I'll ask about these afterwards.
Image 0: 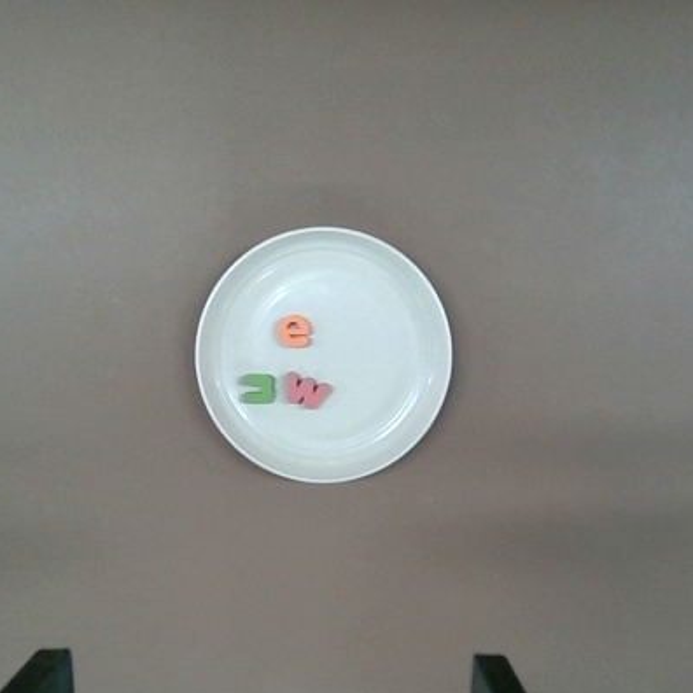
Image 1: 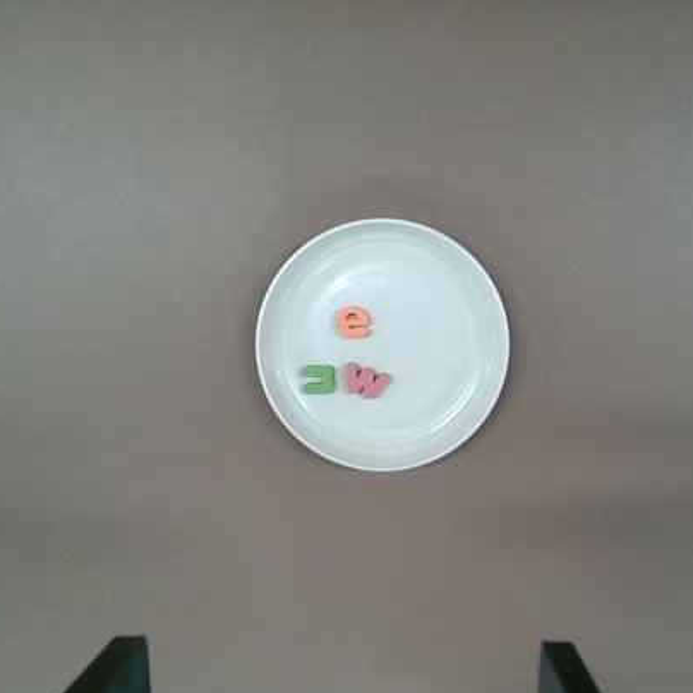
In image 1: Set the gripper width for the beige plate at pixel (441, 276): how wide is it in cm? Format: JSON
{"value_cm": 20.1}

